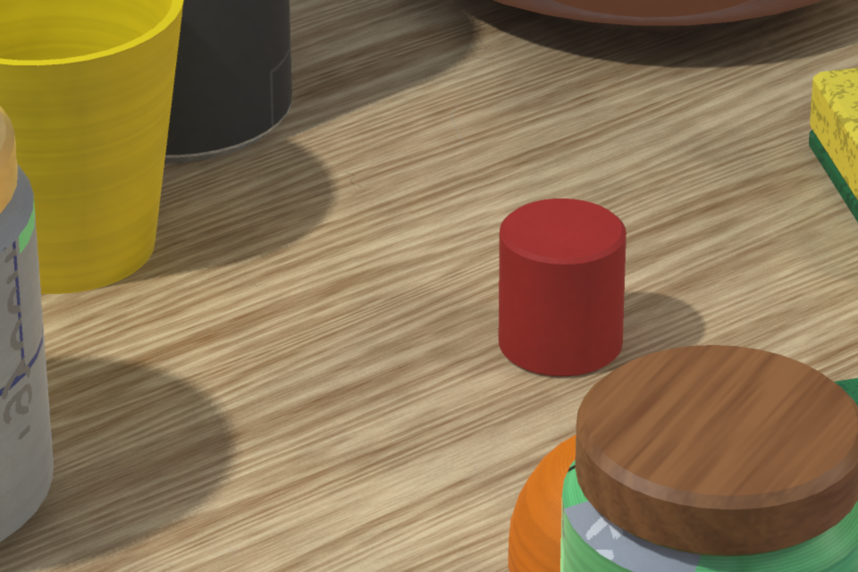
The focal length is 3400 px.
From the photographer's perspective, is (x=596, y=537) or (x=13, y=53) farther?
(x=13, y=53)

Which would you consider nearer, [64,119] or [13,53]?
[64,119]

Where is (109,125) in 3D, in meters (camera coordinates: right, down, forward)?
(-0.089, -0.045, 0.949)

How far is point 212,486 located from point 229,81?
178 mm

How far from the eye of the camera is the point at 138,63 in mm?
944

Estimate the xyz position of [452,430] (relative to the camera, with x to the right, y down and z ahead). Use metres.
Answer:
(0.006, 0.039, 0.921)

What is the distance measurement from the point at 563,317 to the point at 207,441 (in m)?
0.10

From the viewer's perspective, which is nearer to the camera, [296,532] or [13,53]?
[296,532]

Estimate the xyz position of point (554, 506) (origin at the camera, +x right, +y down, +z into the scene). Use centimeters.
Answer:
(3.0, 5.2, 80.2)

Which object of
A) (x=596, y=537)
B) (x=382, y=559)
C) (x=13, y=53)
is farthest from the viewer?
(x=13, y=53)

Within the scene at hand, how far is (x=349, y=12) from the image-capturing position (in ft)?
3.72

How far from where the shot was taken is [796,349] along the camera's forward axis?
3.134ft

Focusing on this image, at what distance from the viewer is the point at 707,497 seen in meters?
0.68

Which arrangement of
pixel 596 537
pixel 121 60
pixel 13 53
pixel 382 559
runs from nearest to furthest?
1. pixel 596 537
2. pixel 382 559
3. pixel 121 60
4. pixel 13 53

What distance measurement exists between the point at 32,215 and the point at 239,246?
162 mm

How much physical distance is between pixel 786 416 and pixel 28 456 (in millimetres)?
240

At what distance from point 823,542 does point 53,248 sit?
13.32 inches

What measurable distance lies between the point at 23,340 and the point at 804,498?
0.24m

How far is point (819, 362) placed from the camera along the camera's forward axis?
94.9cm

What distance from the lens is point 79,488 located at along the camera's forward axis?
0.90 meters

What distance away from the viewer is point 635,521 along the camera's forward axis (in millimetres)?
691

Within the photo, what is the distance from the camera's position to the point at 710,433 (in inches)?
27.59

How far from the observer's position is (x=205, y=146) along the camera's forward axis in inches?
41.00
